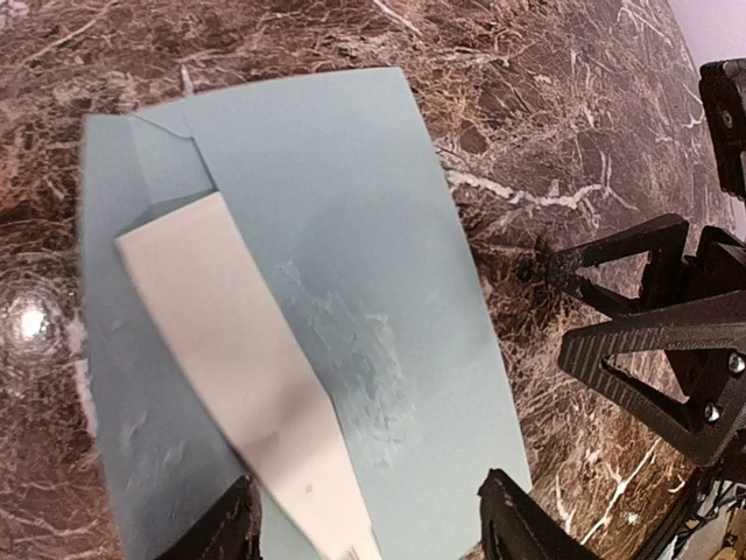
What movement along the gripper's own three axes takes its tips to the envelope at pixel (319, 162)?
Left: 0.7 inches, up: 2.7 inches and forward: 3.2 inches

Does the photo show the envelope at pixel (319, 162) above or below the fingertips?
Above

